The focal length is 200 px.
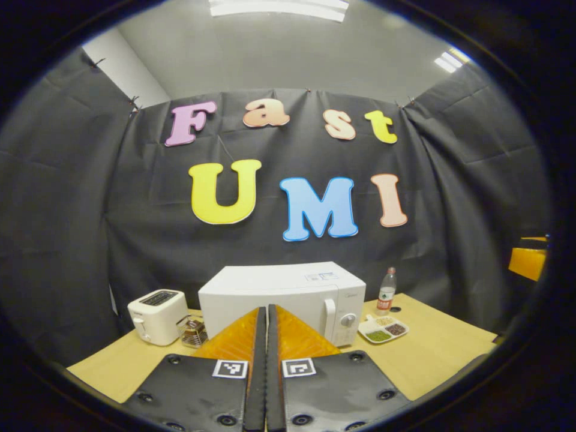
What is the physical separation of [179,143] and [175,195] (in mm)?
366

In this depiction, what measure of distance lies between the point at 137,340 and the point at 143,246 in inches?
19.73

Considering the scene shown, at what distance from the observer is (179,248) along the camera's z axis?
2.431 ft

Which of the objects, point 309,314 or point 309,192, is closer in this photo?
point 309,314

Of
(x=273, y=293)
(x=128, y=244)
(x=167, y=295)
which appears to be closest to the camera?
(x=273, y=293)

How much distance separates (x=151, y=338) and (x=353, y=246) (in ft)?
3.080

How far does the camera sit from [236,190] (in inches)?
33.10

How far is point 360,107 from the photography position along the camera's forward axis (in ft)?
3.493

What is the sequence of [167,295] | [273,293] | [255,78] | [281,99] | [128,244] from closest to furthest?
1. [273,293]
2. [167,295]
3. [128,244]
4. [281,99]
5. [255,78]

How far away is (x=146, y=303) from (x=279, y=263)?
57.8 cm

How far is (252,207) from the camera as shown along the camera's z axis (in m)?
0.829

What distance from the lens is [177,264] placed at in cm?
73.0

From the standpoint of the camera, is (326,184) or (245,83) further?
(245,83)

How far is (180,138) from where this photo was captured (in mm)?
867

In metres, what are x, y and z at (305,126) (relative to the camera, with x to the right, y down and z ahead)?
(0.112, -0.558, 0.959)

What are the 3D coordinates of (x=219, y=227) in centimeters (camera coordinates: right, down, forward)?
(-29.7, 5.8, 79.4)

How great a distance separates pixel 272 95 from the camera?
0.992 metres

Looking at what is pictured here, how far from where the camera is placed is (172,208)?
76.5cm

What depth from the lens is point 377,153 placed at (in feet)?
3.270

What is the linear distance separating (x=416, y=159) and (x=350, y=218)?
0.723 m

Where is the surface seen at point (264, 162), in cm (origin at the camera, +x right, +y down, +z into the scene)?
(-10.7, -29.6, 89.1)

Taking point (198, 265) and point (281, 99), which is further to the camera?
point (281, 99)

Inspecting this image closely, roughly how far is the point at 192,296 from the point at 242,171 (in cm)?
70.8
